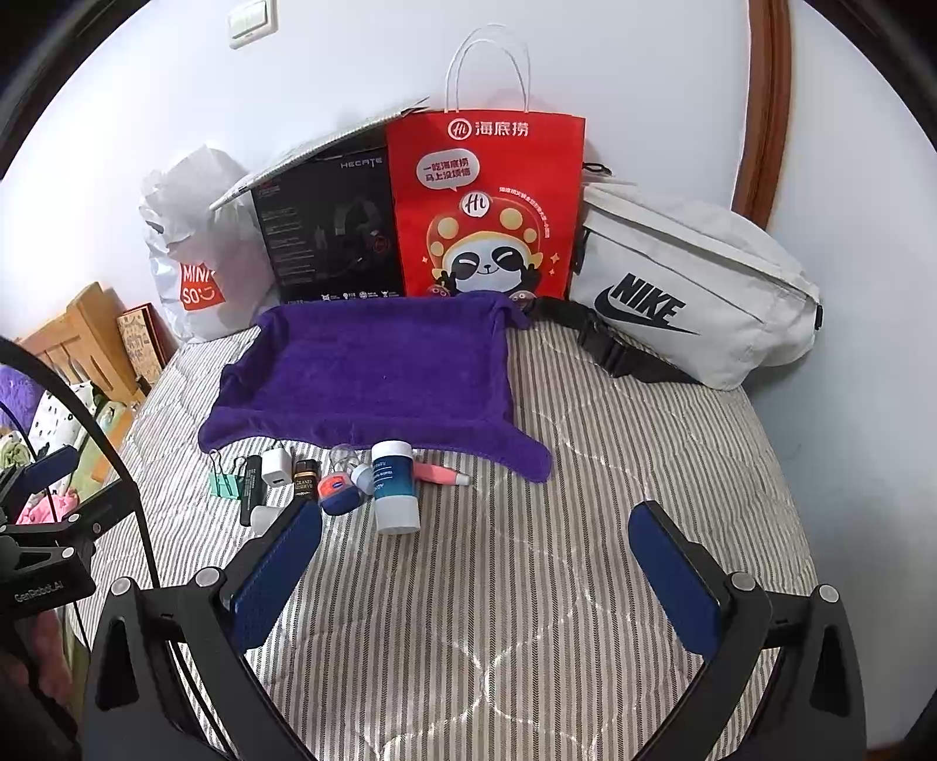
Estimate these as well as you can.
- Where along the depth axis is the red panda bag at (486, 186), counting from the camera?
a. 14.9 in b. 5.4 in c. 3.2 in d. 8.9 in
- a. 14.9 in
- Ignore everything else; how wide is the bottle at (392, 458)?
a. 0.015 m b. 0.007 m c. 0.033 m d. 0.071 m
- c. 0.033 m
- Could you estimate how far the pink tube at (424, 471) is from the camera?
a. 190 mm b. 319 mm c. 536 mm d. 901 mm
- b. 319 mm
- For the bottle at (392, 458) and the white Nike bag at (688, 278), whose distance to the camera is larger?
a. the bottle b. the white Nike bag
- b. the white Nike bag
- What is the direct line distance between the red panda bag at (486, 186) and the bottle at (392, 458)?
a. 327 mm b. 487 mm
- a. 327 mm
